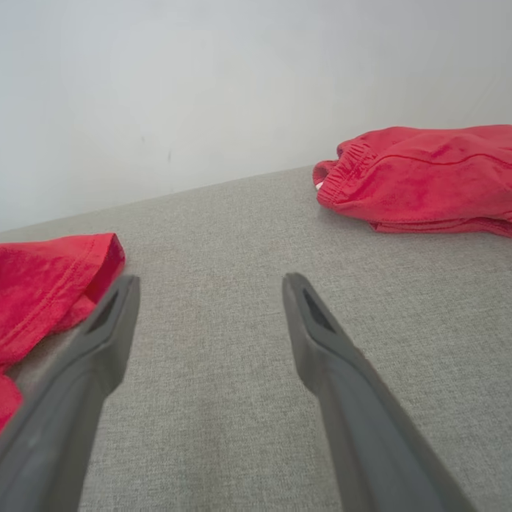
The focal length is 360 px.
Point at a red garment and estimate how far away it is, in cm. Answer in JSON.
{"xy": [480, 178], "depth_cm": 21.8}
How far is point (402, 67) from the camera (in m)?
0.49
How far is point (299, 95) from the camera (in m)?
0.52
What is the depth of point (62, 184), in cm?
58.3
